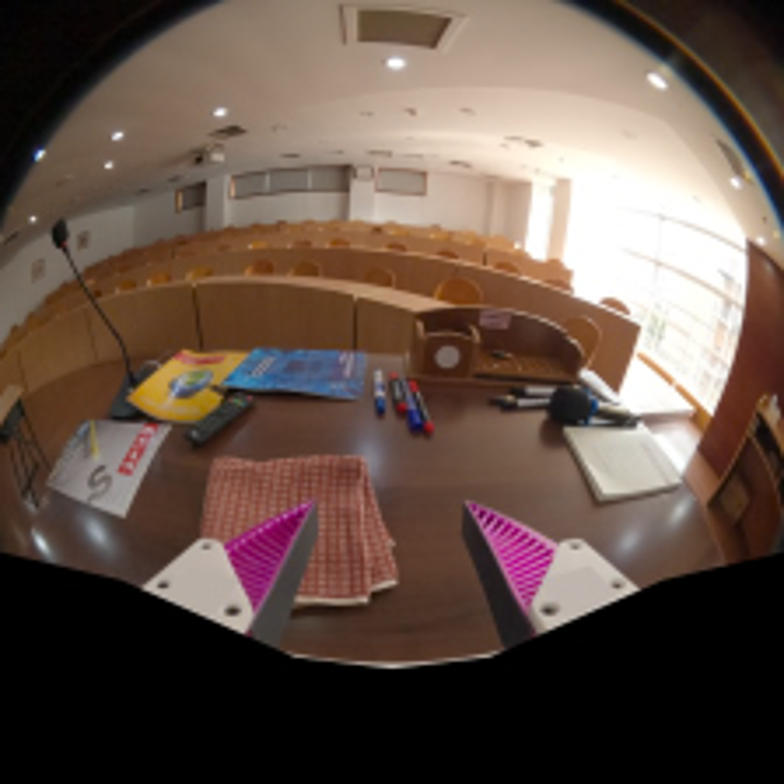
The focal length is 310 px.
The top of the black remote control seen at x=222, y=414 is 1.8 cm above the work surface.
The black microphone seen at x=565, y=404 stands 6.4 cm high.
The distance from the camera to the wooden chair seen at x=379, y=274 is 246.7 cm.
